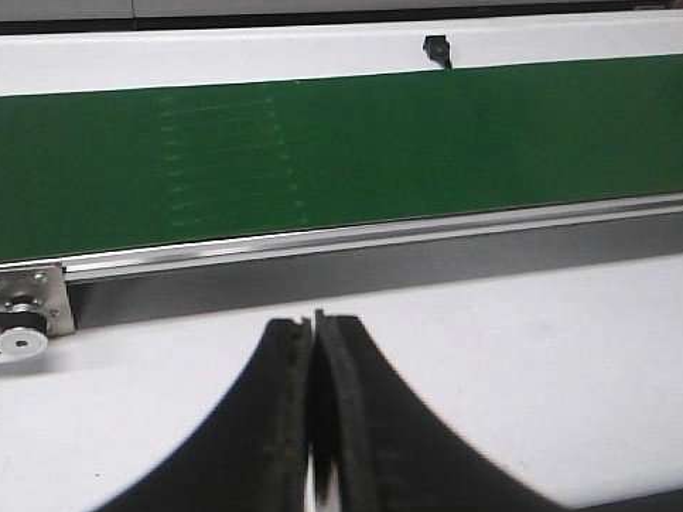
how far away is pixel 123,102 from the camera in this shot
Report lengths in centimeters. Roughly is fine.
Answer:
Roughly 47 centimeters
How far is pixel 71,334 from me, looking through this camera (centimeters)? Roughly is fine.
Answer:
Roughly 43 centimeters
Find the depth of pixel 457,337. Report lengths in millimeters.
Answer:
Roughly 463 millimeters
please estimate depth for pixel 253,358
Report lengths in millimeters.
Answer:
Roughly 105 millimeters
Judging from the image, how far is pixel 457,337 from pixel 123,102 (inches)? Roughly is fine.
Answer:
Roughly 11 inches
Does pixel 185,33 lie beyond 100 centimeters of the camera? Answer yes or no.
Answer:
No
